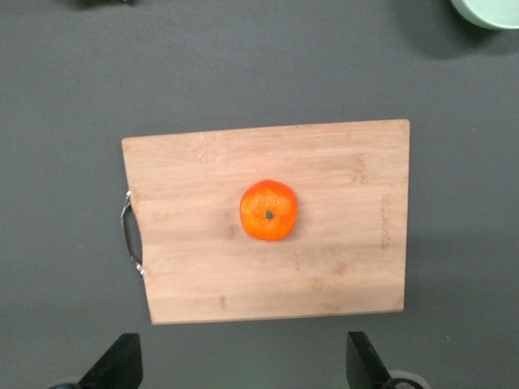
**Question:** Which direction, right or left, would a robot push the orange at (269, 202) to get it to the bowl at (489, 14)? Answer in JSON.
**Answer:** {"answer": "right"}

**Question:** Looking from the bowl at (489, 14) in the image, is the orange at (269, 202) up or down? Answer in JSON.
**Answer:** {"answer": "down"}

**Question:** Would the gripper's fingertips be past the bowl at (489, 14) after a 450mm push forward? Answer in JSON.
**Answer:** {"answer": true}

